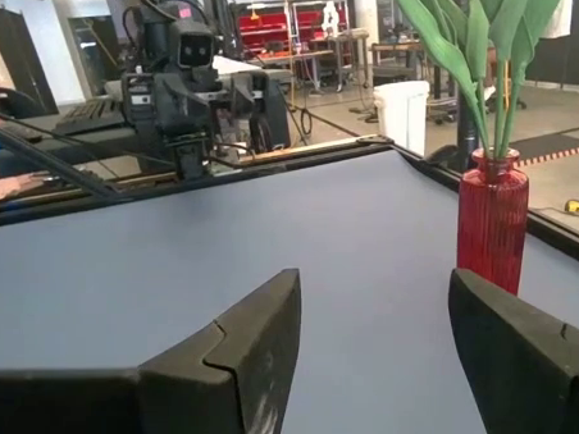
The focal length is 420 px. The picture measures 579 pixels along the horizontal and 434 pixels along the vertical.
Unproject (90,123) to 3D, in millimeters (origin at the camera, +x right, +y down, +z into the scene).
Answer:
(-478, -226, 1060)

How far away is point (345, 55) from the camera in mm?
5209

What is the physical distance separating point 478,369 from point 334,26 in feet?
17.929

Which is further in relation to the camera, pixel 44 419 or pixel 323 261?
pixel 323 261

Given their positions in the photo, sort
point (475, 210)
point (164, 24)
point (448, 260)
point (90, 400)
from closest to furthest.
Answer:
point (90, 400), point (475, 210), point (448, 260), point (164, 24)

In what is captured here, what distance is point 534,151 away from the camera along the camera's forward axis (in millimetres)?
3109

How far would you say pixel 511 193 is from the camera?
0.942 ft

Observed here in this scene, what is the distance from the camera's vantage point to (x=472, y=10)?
268mm

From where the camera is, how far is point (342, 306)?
37.0 centimetres

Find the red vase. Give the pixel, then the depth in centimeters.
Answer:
[492, 223], 29.8 centimeters

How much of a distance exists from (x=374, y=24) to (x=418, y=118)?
87.24 inches

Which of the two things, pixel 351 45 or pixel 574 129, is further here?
pixel 351 45

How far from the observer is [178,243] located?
0.543 m

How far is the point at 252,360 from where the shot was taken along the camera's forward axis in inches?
2.64

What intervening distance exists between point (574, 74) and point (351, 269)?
5897 millimetres

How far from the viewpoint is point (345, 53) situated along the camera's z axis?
17.046ft

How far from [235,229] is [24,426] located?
523 mm

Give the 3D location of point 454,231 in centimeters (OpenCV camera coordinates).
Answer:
(19.3, 1.7, 46.6)
